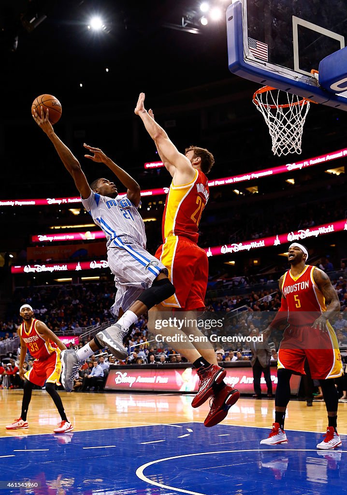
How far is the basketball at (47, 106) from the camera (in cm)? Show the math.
Opposite edges: (33, 101), (61, 115)
Physical size: about 28.7 cm
Size in pixels = sqrt((61 - 33)^2 + (115 - 101)^2) = 31 px
Focal length: about 520 px
Depth = focal length * physical size / size in pixels = 520 * 28.7 / 31 = 481.4 cm
